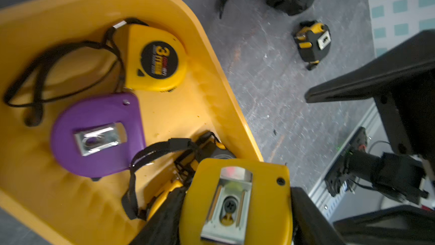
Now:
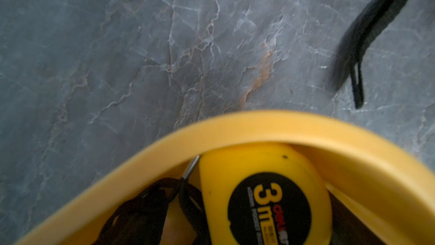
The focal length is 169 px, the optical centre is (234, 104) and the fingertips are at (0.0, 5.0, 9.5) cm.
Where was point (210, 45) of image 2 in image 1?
out of view
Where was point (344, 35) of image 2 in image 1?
out of view
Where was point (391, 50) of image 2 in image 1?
[236, 5]
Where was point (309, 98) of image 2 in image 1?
[202, 10]
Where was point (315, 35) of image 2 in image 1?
out of view
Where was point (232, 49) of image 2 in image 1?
out of view
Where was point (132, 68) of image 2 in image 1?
out of view
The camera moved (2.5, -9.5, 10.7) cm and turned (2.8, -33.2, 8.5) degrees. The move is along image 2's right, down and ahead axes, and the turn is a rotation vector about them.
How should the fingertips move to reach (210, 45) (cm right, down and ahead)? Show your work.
In image 1: out of view, so can't triangulate
Depth ≈ 9.6 cm
Right of the camera ≈ -1.3 cm
Down from the camera ≈ -3.2 cm
Offset = (right, down, depth) - fingertips = (-1.3, -3.2, 9.6) - (0.0, 5.0, 9.5) = (-1.3, -8.2, 0.1) cm
Between the fingers? no
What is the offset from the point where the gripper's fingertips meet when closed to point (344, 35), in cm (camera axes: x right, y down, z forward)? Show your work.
In image 1: out of view, so can't triangulate
Depth ≈ 9.5 cm
Right of the camera ≈ 6.2 cm
Down from the camera ≈ -3.6 cm
Offset = (right, down, depth) - fingertips = (6.2, -3.6, 9.5) - (0.0, 5.0, 9.5) = (6.2, -8.6, 0.0) cm
Between the fingers? no
